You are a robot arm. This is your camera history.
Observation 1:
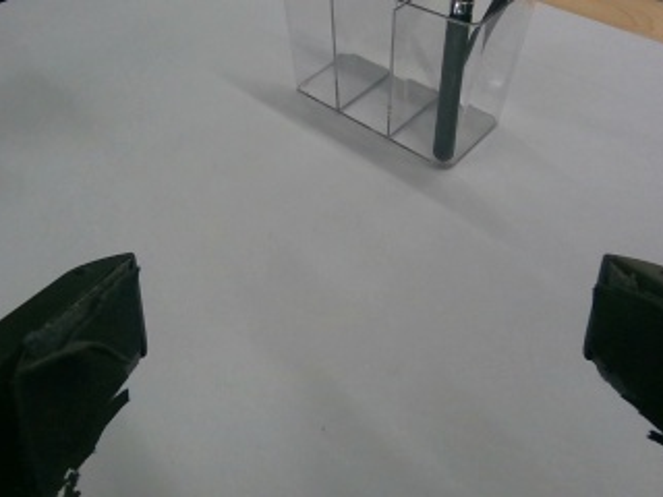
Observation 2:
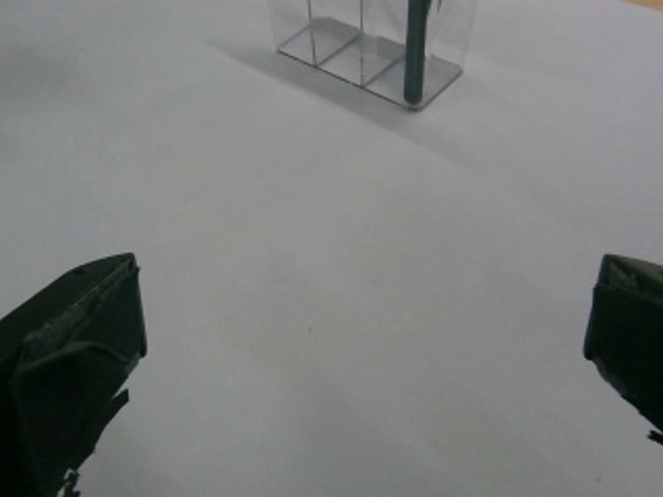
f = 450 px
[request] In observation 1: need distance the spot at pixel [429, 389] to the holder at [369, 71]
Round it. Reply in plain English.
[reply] Just about 0.17 m.
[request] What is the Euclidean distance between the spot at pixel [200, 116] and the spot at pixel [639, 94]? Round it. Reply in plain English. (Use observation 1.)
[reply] Looks like 0.29 m.
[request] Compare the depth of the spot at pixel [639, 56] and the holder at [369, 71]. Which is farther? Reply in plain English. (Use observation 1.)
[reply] I'd go with the spot at pixel [639, 56].
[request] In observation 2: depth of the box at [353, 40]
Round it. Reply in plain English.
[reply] Somewhere near 0.27 m.
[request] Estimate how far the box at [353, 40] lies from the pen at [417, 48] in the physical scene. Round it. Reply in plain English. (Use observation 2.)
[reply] Roughly 0.05 m in a straight line.
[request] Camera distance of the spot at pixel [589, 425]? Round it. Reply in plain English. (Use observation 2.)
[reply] The camera is 0.17 m from the spot at pixel [589, 425].
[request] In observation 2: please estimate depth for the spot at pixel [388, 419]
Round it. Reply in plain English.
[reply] The depth is 0.18 m.
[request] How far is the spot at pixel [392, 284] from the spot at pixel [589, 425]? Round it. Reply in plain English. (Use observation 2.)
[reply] Best guess: 0.09 m.
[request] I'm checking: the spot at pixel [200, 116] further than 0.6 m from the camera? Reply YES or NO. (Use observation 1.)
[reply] NO
